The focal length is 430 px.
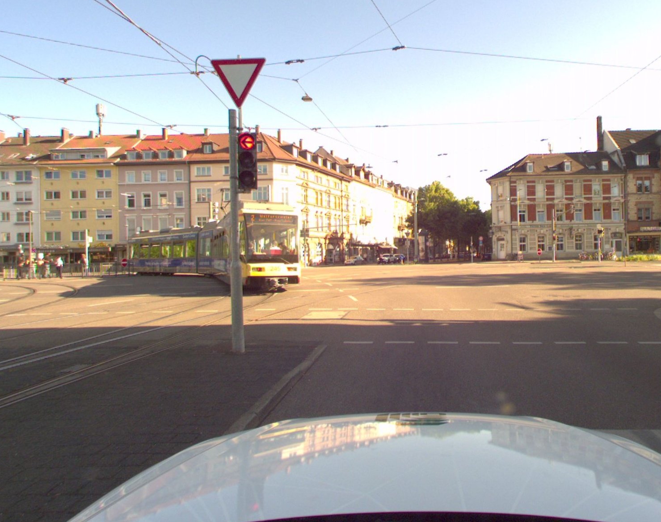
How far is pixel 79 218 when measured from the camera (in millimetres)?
65322

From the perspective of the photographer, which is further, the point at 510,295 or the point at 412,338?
the point at 510,295

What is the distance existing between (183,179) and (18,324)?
54.5m

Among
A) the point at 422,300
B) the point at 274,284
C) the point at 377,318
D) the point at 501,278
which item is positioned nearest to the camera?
the point at 377,318

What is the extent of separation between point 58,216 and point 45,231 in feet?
8.87

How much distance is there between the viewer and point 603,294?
40.9 feet

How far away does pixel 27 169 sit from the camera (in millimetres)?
66315

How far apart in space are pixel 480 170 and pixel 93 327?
59.2 feet

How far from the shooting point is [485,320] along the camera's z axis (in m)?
8.65

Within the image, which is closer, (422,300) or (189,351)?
(189,351)

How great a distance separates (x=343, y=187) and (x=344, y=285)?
5787cm

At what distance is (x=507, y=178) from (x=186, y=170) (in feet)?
141

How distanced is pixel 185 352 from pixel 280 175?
181ft

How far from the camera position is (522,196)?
2115 inches

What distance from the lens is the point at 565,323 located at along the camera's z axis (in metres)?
7.99

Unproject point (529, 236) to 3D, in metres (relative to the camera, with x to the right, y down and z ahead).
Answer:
(26.43, -3.15, 53.46)

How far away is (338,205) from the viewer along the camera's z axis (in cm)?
7314

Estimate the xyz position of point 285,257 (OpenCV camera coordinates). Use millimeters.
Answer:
(-1405, -124, 15620)

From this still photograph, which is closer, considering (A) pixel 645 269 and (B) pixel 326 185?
(A) pixel 645 269

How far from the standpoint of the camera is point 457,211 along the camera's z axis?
6671 cm

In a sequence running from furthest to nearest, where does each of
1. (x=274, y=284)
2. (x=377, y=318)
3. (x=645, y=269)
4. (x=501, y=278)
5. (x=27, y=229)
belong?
(x=27, y=229)
(x=645, y=269)
(x=501, y=278)
(x=274, y=284)
(x=377, y=318)

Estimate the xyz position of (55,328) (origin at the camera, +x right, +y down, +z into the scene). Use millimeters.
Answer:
(-5351, 1316, 9855)

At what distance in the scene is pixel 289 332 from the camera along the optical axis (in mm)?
7928
